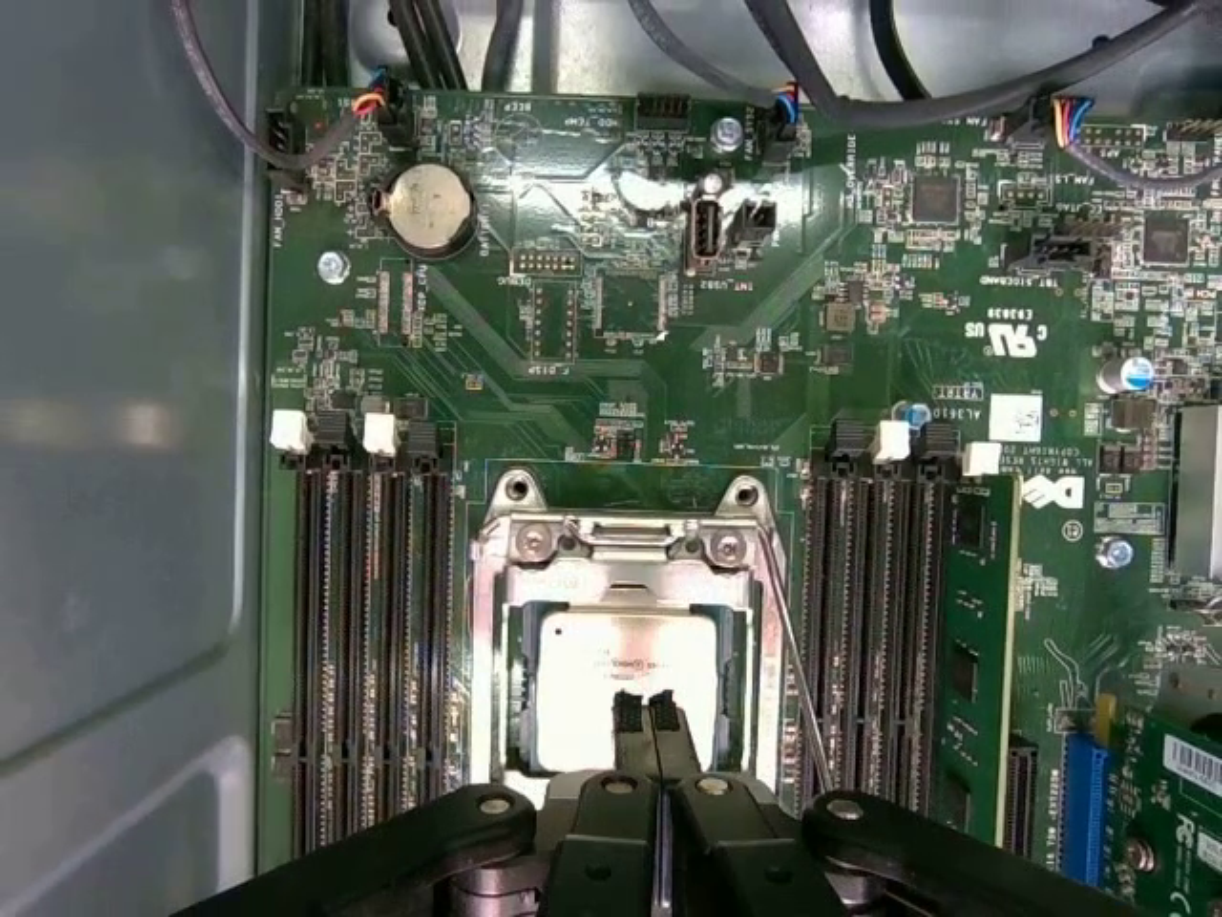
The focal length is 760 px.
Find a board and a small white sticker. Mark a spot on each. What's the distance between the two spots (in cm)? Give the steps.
Board: at (566, 352), depth ≈ 18.8 cm
Small white sticker: at (1016, 415), depth ≈ 18.9 cm
Offset in the image plane ≈ 11.4 cm
Depth offset = 18.9 − 18.8 = 0.1 cm
Straight-line distance = √(offset in the image plane² + depth offset²) = √(11.4² + 0.1²) = 11.4 cm
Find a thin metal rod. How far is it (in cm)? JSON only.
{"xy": [766, 543], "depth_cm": 18.2}
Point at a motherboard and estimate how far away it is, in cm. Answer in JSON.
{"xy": [646, 377], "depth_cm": 18.8}
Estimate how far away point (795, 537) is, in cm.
18.9
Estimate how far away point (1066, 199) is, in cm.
18.8
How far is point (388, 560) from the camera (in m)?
0.186
